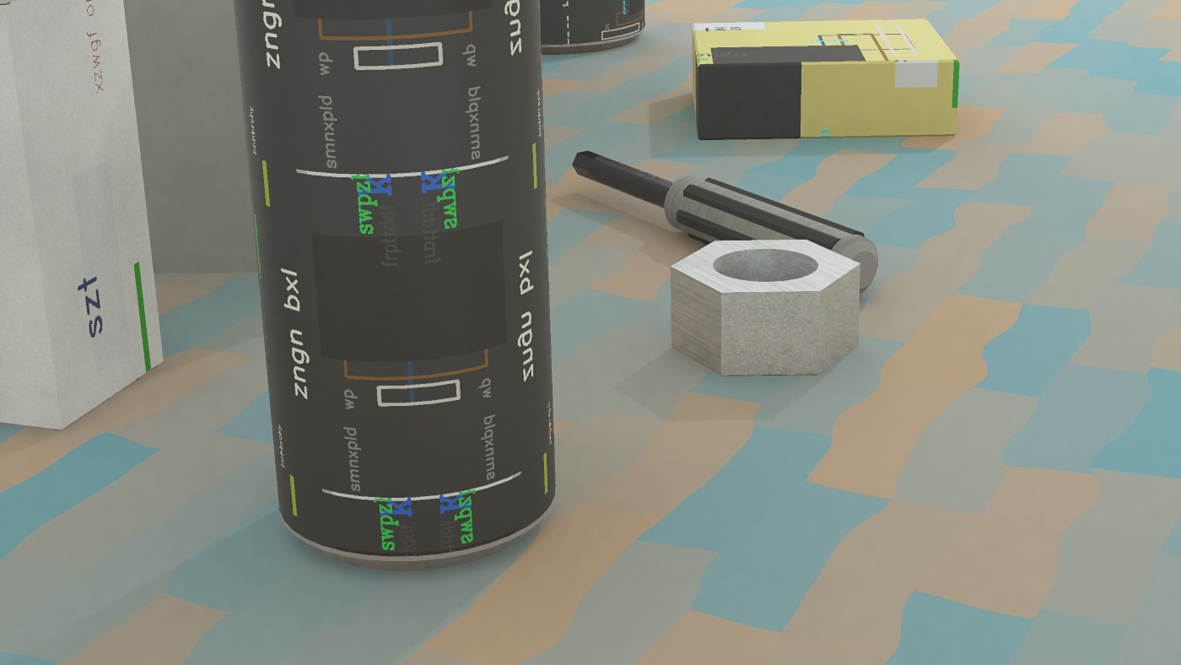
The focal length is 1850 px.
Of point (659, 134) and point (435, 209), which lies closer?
point (435, 209)

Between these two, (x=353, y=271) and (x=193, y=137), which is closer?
(x=353, y=271)

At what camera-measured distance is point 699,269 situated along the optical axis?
0.433 m

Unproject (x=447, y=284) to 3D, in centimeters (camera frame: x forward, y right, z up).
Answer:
(31.7, -2.4, 0.8)

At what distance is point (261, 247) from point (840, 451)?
0.130m

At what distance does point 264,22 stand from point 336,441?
0.074 m

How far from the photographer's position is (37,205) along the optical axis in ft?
1.268

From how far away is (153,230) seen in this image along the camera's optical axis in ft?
1.643

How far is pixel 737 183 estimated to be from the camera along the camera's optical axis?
57.5 cm

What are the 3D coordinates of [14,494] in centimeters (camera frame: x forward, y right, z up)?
(37.3, -11.6, -3.3)

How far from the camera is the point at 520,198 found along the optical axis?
0.323 m

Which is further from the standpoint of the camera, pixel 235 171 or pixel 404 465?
pixel 235 171

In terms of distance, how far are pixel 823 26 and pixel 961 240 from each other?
7.03 inches

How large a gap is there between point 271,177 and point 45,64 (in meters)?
0.094

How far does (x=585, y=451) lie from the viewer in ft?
1.269

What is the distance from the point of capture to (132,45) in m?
0.483

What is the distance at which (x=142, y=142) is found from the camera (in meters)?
0.492
